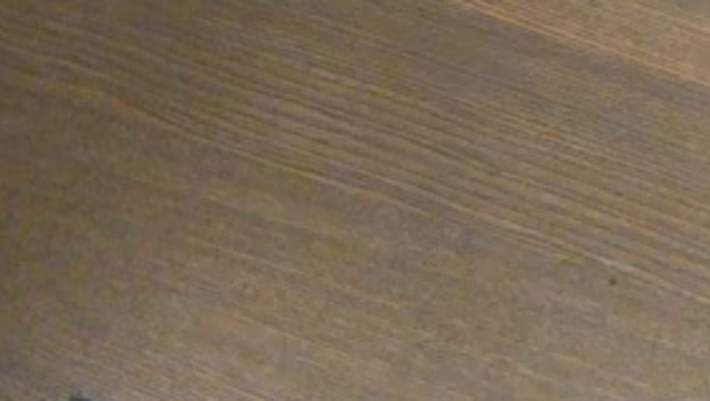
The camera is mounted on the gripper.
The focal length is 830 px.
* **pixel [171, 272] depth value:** 41.1 cm
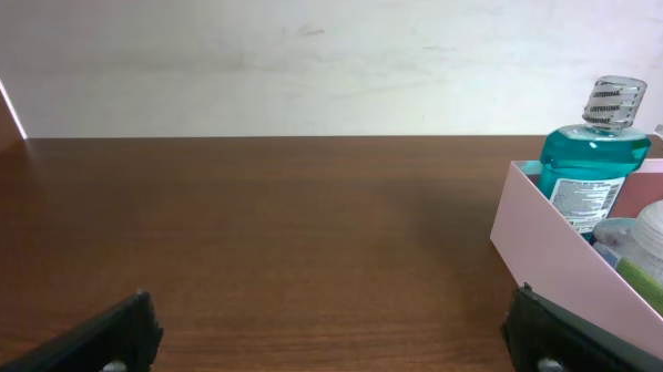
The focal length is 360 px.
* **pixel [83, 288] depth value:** 33.2 cm
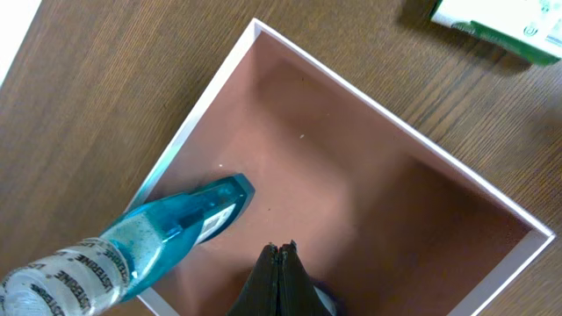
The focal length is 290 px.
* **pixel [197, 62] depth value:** 27.7 cm
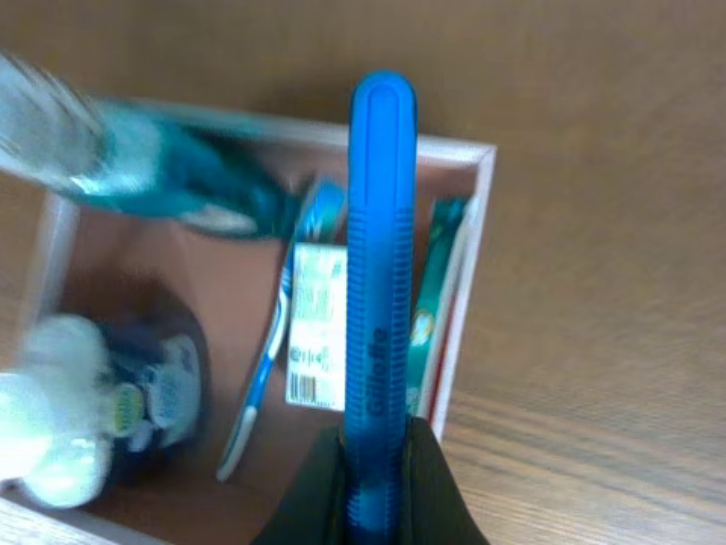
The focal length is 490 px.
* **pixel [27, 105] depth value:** 13.7 cm
